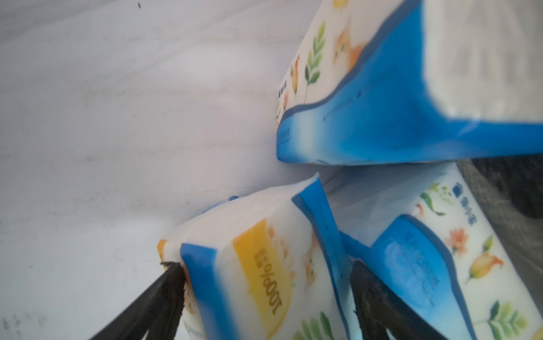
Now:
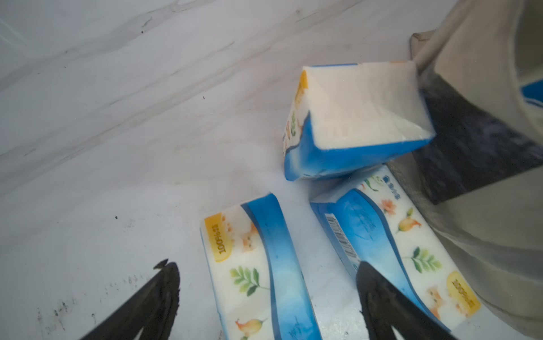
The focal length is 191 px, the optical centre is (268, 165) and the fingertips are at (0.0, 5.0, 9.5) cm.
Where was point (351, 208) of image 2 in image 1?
[401, 254]
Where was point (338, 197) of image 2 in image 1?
[376, 233]
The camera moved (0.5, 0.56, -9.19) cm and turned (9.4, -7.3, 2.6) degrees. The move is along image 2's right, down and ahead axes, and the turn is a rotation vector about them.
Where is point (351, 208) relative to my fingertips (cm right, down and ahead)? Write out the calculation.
Match in image 1: (401, 254)
Lens distortion: small
Without the rotation = (401, 254) rotated by (-9.4, 7.3, -2.6) degrees = (464, 301)
Shift in x = 464 − 351 = 113 px
Pixels from centre = 464 − 268 = 196 px
Depth = (focal length × move right − pixels from centre × move ahead) / shift = (191 × 0.5 − 196 × (-9.19)) / 113 = (95.5 − (-1801.24)) / 113 = 1896.74 / 113 = 16.8 cm
Right of the camera ≈ 7.3 cm
Down from the camera ≈ 3.5 cm
From the fingertips = (right, down, depth) − fingertips = (7.3, 3.5, 16.8) − (0.0, 5.0, 9.5) = (7.3, -1.5, 7.3) cm
Would the fingertips close on that exact spot? no
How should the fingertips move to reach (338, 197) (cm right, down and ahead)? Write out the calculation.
Match in image 1: (376, 233)
Lens distortion: small
Without the rotation = (376, 233) rotated by (-9.4, 7.3, -2.6) degrees = (426, 273)
Shift in x = 426 − 338 = 88 px
Pixels from centre = 426 − 268 = 158 px
Depth = (focal length × move right − pixels from centre × move ahead) / shift = (191 × 0.5 − 158 × (-9.19)) / 88 = (95.5 − (-1452.02)) / 88 = 1547.52 / 88 = 17.6 cm
Right of the camera ≈ 6.4 cm
Down from the camera ≈ 2.8 cm
From the fingertips = (right, down, depth) − fingertips = (6.4, 2.8, 17.6) − (0.0, 5.0, 9.5) = (6.4, -2.2, 8.1) cm
Would the fingertips close on that exact spot? no
